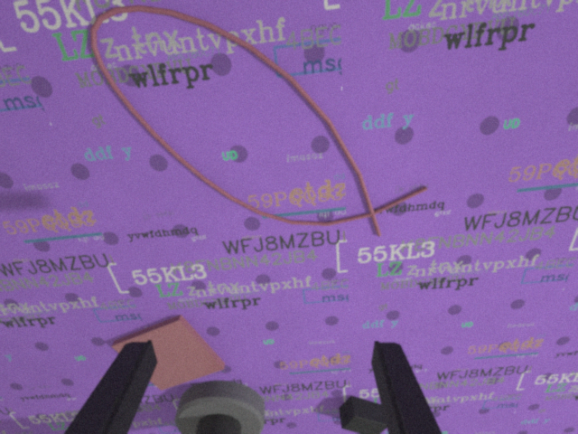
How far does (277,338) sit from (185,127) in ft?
0.651

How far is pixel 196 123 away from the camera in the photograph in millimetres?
203

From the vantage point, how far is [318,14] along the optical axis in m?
0.176

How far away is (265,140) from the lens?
8.23 inches

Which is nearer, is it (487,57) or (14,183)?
(487,57)

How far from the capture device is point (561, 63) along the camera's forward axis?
7.44 inches

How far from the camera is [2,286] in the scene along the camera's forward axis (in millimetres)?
265

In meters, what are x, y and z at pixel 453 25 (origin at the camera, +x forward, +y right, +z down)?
(0.179, 0.089, -0.103)

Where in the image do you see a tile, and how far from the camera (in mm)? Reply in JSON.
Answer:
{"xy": [176, 352], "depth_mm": 297}

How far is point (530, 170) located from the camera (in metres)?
0.221

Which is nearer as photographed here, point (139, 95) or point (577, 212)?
point (139, 95)

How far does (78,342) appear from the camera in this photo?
0.979 ft

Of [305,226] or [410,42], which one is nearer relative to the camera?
[410,42]

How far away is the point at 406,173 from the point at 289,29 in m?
0.115

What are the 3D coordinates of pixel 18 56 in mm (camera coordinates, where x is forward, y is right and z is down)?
(184, -150, -89)

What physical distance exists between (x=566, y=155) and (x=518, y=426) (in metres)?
0.331

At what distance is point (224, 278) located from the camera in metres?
0.264

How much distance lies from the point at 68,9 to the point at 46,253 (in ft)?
0.559

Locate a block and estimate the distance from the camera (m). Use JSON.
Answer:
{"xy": [362, 416], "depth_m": 0.328}
